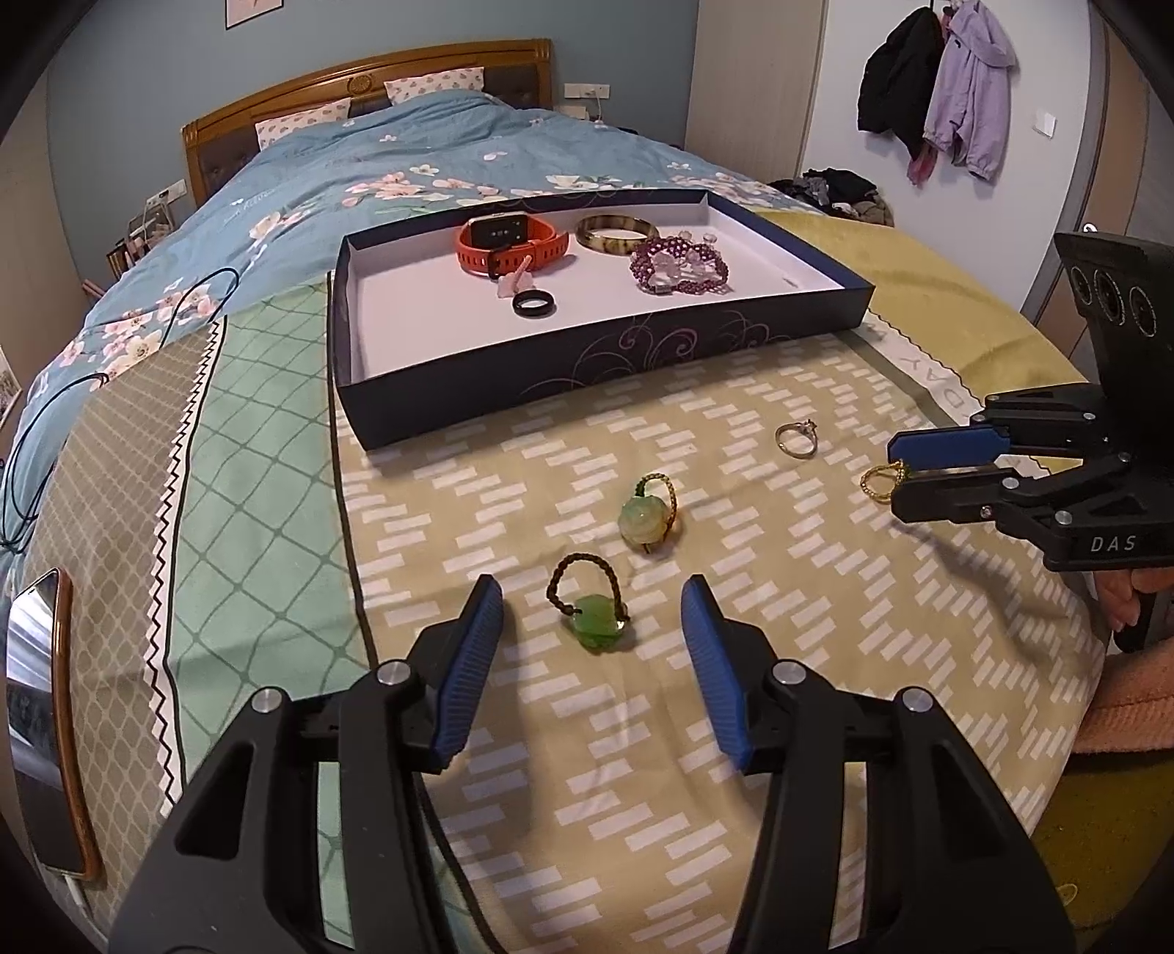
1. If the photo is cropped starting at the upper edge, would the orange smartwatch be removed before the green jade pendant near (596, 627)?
yes
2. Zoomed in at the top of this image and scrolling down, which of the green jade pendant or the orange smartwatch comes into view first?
the orange smartwatch
